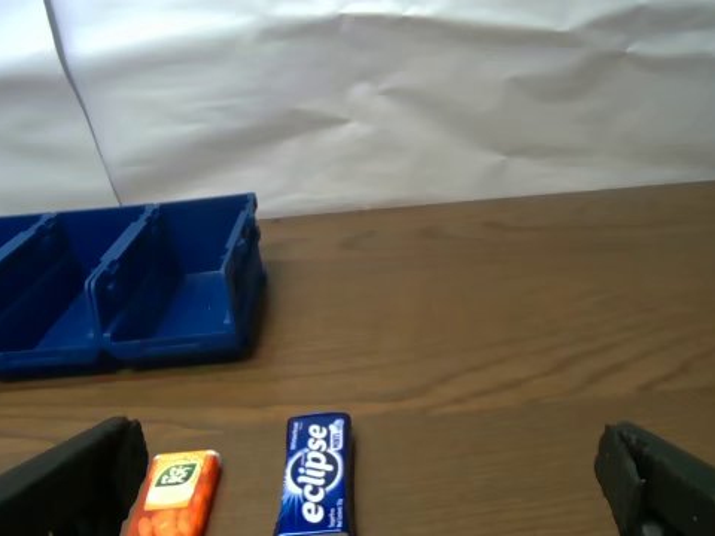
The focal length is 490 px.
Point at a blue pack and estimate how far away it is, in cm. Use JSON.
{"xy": [316, 478], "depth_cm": 25.7}
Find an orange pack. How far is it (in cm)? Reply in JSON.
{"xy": [175, 499], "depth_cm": 26.0}
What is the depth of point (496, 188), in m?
0.60
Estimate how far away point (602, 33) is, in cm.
51.3
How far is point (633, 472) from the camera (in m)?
0.09
